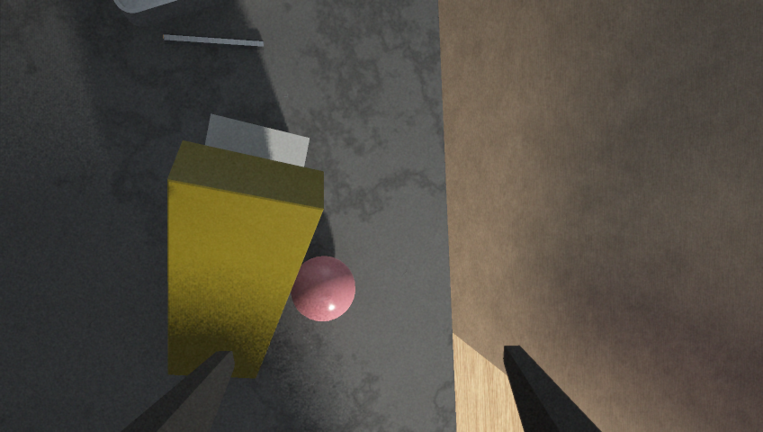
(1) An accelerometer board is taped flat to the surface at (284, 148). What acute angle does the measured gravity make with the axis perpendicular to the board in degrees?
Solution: 0°
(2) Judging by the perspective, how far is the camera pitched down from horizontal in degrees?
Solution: 71°
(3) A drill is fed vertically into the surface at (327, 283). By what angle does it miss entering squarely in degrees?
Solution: 23°
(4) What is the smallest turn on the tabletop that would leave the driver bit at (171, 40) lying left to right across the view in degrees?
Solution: 2°
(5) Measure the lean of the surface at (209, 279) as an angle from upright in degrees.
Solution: 47°
